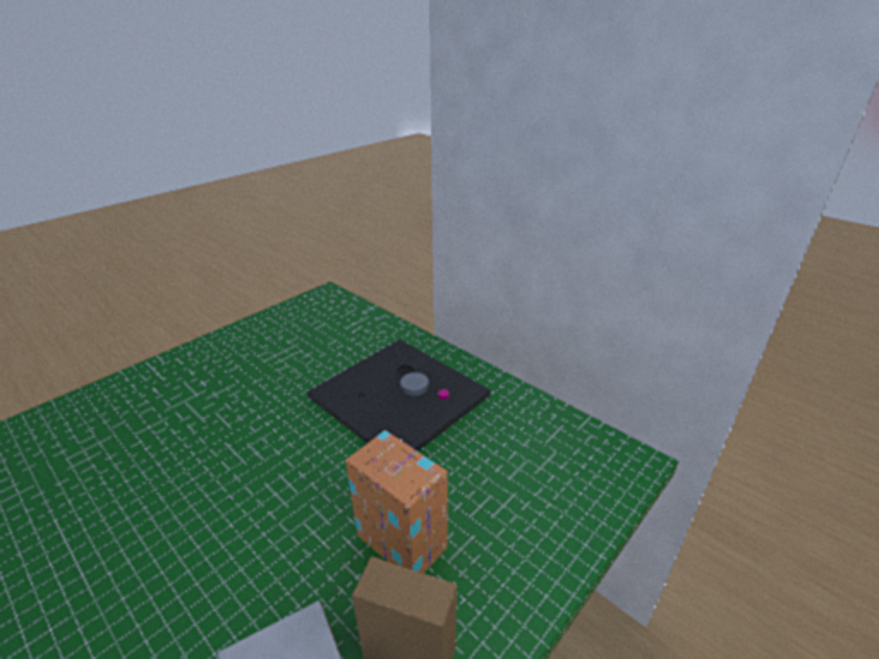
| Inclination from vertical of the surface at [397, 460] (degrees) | 90° |
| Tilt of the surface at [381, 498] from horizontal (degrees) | 89° |
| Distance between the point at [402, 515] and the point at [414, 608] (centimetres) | 9.3 cm |
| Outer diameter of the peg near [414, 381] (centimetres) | 4.3 cm |
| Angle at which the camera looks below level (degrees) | 33° |
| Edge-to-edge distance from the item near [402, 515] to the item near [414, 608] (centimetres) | 4.8 cm |
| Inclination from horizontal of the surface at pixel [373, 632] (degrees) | 90° |
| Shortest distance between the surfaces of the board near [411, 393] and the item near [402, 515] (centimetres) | 6.0 cm |
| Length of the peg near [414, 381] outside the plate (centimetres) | 1.1 cm |
